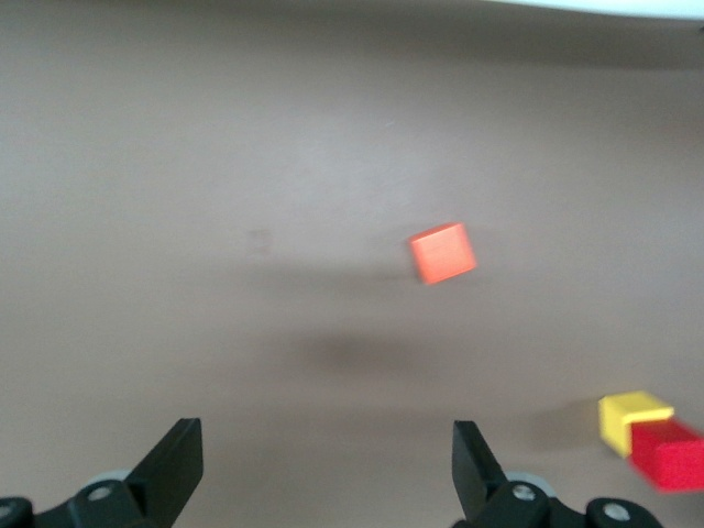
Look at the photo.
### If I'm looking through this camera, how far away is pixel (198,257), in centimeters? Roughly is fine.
Looks like 47 centimeters.

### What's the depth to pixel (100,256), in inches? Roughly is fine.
Looks like 19 inches.

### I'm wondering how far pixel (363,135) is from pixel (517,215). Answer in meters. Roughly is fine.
That's roughly 0.19 meters.

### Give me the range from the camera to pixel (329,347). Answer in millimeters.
I'd say 486 millimeters.

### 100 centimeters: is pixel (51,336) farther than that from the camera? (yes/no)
no

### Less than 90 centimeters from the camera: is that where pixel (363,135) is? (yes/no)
yes

